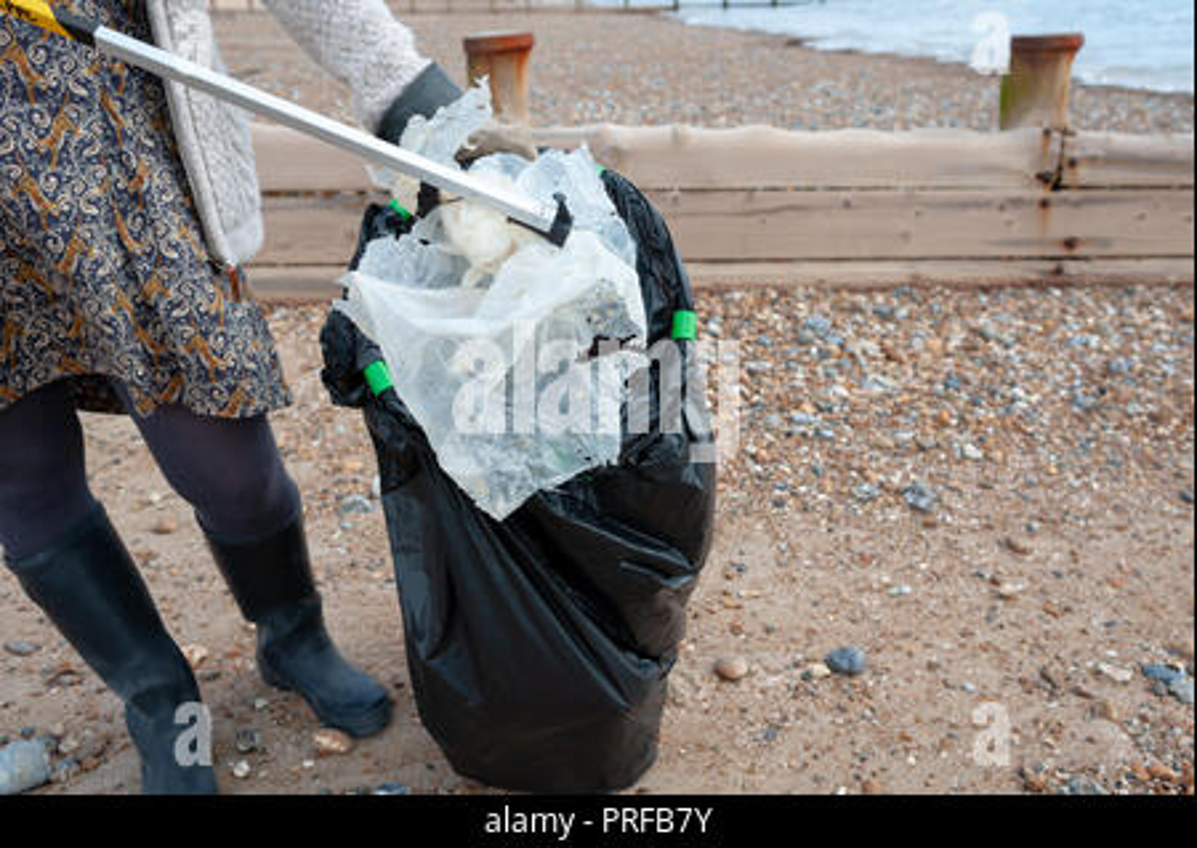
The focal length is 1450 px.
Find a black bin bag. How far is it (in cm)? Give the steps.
Pixel: (546, 570)
Endpoints: (541, 788), (605, 176)
Apparent size = sqrt((605 - 541)**2 + (788 - 176)**2) = 615 px
True size ~ 72.5 cm
Depth = focal length * true size / apparent size = 1450 * 72.5 / 615 = 170.9 cm
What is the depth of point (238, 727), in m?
2.024
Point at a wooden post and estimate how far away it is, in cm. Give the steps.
Pixel: (1038, 81)
Endpoints: (1022, 126), (1054, 35)
Apparent size = sqrt((1054 - 1022)**2 + (126 - 35)**2) = 96 px
True size ~ 21.6 cm
Depth = focal length * true size / apparent size = 1450 * 21.6 / 96 = 326.3 cm
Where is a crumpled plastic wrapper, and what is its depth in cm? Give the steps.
Pixel: (506, 322)
Endpoints: (474, 89), (528, 498)
Apparent size = sqrt((528 - 474)**2 + (498 - 89)**2) = 413 px
True size ~ 46.2 cm
Depth = focal length * true size / apparent size = 1450 * 46.2 / 413 = 162.2 cm
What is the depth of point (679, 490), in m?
1.695
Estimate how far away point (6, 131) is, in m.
1.500
